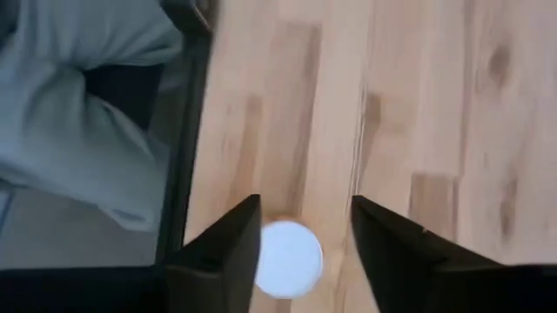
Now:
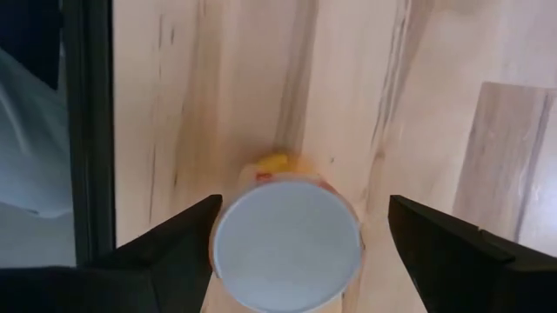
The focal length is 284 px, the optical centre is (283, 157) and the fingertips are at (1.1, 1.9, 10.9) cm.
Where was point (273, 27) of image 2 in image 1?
[286, 142]
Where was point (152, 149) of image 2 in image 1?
[211, 210]
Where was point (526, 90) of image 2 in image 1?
[441, 177]
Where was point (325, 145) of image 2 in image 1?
[316, 212]
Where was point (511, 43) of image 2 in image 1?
[425, 150]
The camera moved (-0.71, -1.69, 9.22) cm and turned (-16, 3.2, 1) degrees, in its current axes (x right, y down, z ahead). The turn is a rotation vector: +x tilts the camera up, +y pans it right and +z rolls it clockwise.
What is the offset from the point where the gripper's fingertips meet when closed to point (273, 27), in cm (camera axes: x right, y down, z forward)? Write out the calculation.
Match in image 1: (286, 142)
Lens distortion: small
Corrected for the turn = (286, 142) rotated by (16, -3.2, -1) degrees = (269, 59)
Disparity in y = 59 - 27 = 32 px
Pixels from centre = 59 - 157 = -98 px
Depth = (focal length * move down - pixels from centre * move ahead) / disparity = (284 * (-1.69) - (-98) * 9.22) / 32 = (-479.96 - (-903.56)) / 32 = 423.6 / 32 = 13.2 cm
Right of the camera = (x - centre x) * depth / focal length = (273 - 283) * 13.2 / 284 = -0.5 cm
Down from the camera = (y - centre y) * depth / focal length = (27 - 157) * 13.2 / 284 = -6.0 cm
Offset = (right, down, depth) - fingertips = (-0.5, -6.0, 13.2) - (1.1, 1.9, 10.9) = (-1.6, -7.9, 2.3) cm
Between the fingers? no
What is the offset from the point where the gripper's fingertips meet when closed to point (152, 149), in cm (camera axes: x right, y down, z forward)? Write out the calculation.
Match in image 1: (211, 210)
Lens distortion: small
Corrected for the turn = (211, 210) rotated by (16, -3.2, -1) degrees = (195, 132)
Disparity in x = 195 - 152 = 43 px
Pixels from centre = 195 - 283 = -88 px
Depth = (focal length * move right - pixels from centre * move ahead) / disparity = (284 * (-0.71) - (-88) * 9.22) / 43 = (-201.64 - (-811.36)) / 43 = 609.72 / 43 = 14.2 cm
Right of the camera = (x - centre x) * depth / focal length = (152 - 283) * 14.2 / 284 = -6.5 cm
Down from the camera = (y - centre y) * depth / focal length = (149 - 157) * 14.2 / 284 = -0.4 cm
Offset = (right, down, depth) - fingertips = (-6.5, -0.4, 14.2) - (1.1, 1.9, 10.9) = (-7.6, -2.3, 3.3) cm
Between the fingers? no
